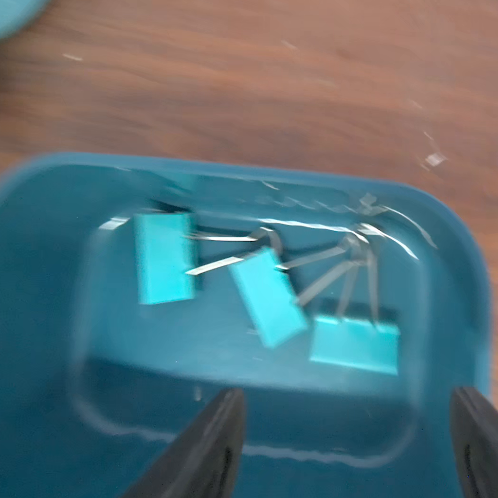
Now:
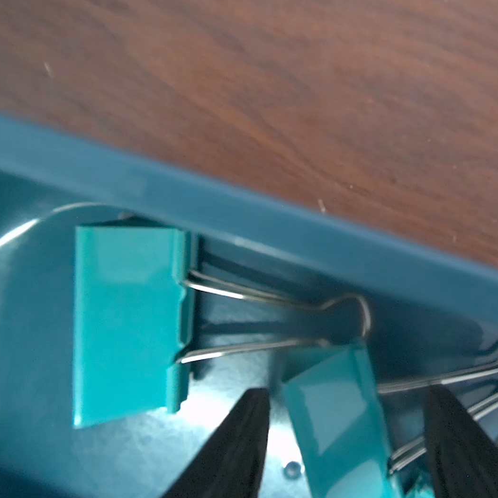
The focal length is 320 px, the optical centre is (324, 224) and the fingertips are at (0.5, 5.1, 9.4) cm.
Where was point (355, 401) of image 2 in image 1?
[270, 273]
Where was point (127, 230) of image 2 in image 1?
[158, 218]
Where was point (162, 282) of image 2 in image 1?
[178, 238]
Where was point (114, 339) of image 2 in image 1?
[161, 262]
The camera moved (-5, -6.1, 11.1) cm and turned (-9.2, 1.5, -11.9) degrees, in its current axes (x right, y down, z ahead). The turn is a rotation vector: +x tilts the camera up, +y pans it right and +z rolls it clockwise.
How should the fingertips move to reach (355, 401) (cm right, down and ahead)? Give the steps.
Same point in image 1: (270, 273)
Lens distortion: small
With the camera's turn undone = (270, 273) rotated by (9.2, -1.5, 11.9) degrees = (258, 209)
Parallax in y = 209 - 401 = -192 px
Pixels from centre = 209 - 224 = -15 px
Depth = (focal length · move down - pixels from centre · move ahead) / parallax = (320 · (-6.1) - (-15) · 11.1) / (-192) = (-1952 - (-166.5)) / (-192) = -1785.5 / (-192) = 9.3 cm
Right of the camera ≈ 0.9 cm
Down from the camera ≈ 4.8 cm
Offset = (right, down, depth) - fingertips = (0.9, 4.8, 9.3) - (0.5, 5.1, 9.4) = (0.4, -0.3, -0.1) cm
Between the fingers? yes
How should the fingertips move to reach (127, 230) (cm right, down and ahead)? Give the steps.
Same point in image 1: (158, 218)
Lens distortion: small
With the camera's turn undone = (158, 218) rotated by (9.2, -1.5, 11.9) degrees = (153, 129)
Parallax in y = 129 - 230 = -101 px
Pixels from centre = 129 - 224 = -95 px
Depth = (focal length · move down - pixels from centre · move ahead) / parallax = (320 · (-6.1) - (-95) · 11.1) / (-101) = (-1952 - (-1054.5)) / (-101) = -897.5 / (-101) = 8.9 cm
Right of the camera = (x - centre x) · depth / focal length = (127 - 324) · 8.9 / 320 = -5.5 cm
Down from the camera = (y - centre y) · depth / focal length = (230 - 224) · 8.9 / 320 = 0.2 cm
Offset = (right, down, depth) - fingertips = (-5.5, 0.2, 8.9) - (0.5, 5.1, 9.4) = (-6.0, -4.9, -0.5) cm
Between the fingers? no
